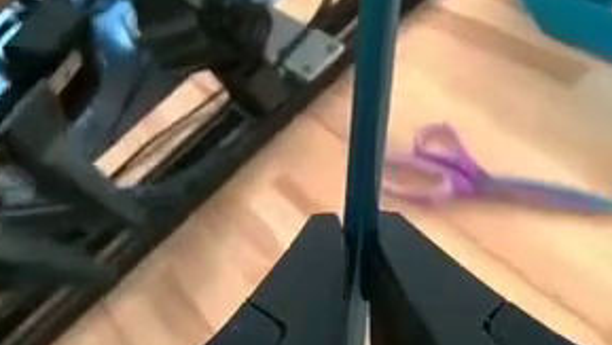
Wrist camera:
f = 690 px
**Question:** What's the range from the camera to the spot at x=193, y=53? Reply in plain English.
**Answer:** The range from the camera to the spot at x=193, y=53 is 575 mm.

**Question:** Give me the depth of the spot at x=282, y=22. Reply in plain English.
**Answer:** The distance between the lens and the spot at x=282, y=22 is 708 mm.

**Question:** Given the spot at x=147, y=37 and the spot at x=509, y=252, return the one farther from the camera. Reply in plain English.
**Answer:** When the spot at x=147, y=37 and the spot at x=509, y=252 are compared by camera distance, the farther is the spot at x=147, y=37.

